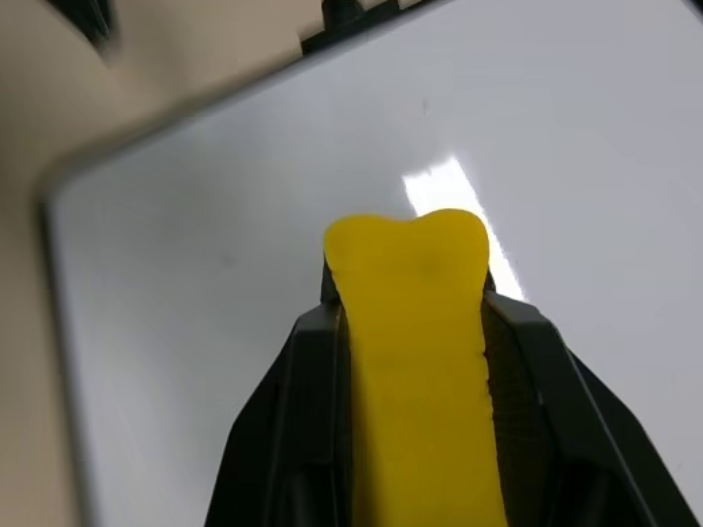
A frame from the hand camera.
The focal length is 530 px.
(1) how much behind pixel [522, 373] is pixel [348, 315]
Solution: 22 millimeters
